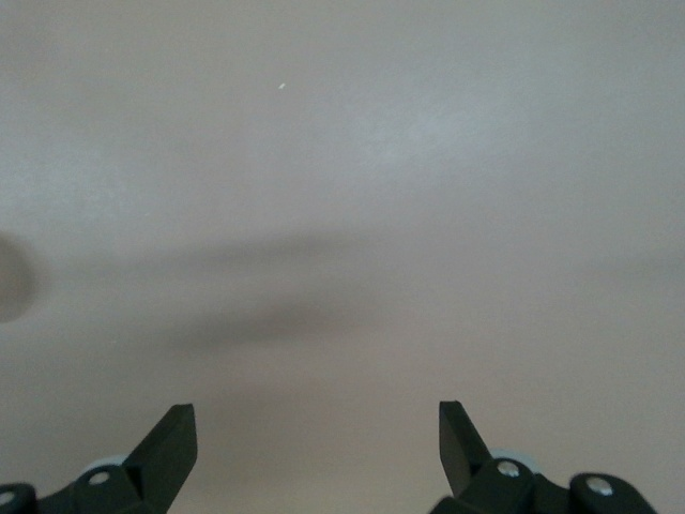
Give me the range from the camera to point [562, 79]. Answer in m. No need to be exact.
0.47 m
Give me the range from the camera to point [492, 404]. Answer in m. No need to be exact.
0.55 m
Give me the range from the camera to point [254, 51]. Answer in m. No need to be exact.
0.48 m
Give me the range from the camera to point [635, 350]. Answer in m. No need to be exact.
0.53 m
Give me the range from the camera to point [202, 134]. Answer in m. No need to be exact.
0.50 m
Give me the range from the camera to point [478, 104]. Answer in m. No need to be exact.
0.48 m
